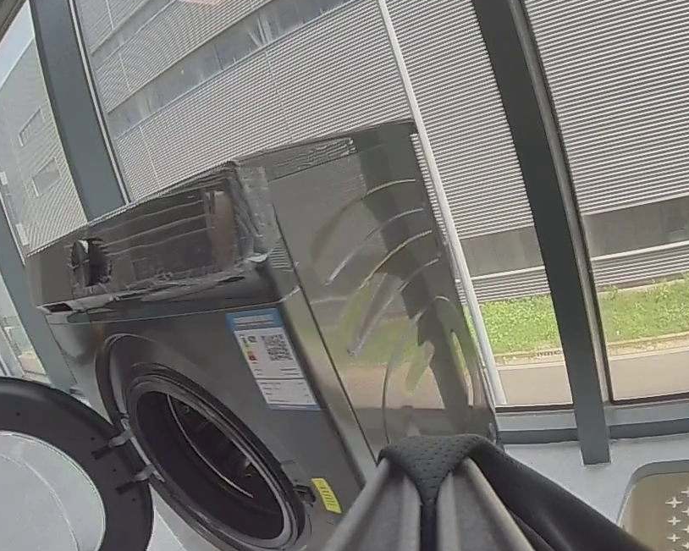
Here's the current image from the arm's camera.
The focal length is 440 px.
<question>how far away is the point at column 19, row 267 from the camera in this shot
Measure in cm. Digits only.</question>
<answer>247.2</answer>
<question>How far is the point at column 681, row 117 from me, looking through this camera? Measure in cm. Digits only.</question>
<answer>61.5</answer>
<question>What is the depth value of the point at column 564, row 2? Measure in cm. Digits only.</question>
<answer>63.5</answer>
<question>What's the range from the camera to the point at column 141, row 63? Measure in cm. Digits only.</question>
<answer>132.7</answer>
